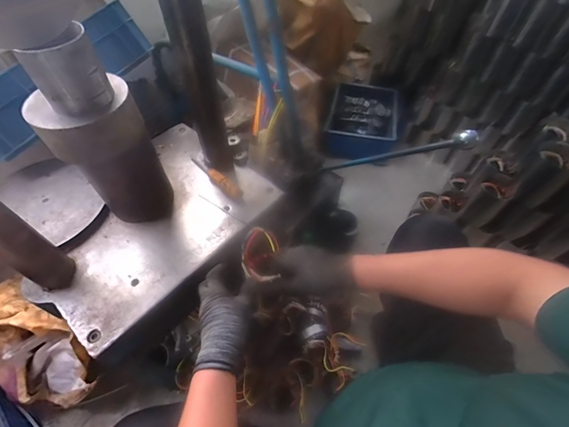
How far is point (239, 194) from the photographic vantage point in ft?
2.113

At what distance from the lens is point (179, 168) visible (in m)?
0.716

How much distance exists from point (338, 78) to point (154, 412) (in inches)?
50.52

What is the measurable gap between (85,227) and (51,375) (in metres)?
0.451

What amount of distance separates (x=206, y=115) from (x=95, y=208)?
0.978 ft

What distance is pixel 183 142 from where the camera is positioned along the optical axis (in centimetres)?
76.4

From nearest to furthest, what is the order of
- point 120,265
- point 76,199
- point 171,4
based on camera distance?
point 171,4, point 120,265, point 76,199

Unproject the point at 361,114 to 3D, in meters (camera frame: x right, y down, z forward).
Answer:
(0.346, -0.445, 1.340)

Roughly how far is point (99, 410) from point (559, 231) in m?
1.229

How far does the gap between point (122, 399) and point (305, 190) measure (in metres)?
0.755

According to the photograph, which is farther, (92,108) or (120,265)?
(120,265)

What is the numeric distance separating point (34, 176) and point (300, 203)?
24.52 inches

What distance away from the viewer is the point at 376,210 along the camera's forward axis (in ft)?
3.749

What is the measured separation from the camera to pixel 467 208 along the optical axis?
79.3cm

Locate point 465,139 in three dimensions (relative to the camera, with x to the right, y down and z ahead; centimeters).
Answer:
(26.3, -10.8, 43.3)

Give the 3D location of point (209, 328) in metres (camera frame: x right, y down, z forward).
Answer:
(-0.108, 0.167, 0.433)

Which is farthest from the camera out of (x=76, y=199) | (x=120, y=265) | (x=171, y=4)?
(x=76, y=199)

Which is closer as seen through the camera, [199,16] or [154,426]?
[154,426]

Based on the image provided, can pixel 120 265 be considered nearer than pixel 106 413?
Yes

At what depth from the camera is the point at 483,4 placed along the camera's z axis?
1.070 m

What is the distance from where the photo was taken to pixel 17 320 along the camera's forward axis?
0.623m

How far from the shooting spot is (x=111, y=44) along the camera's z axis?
26.49 inches

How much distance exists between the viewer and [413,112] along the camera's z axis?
1.258 meters
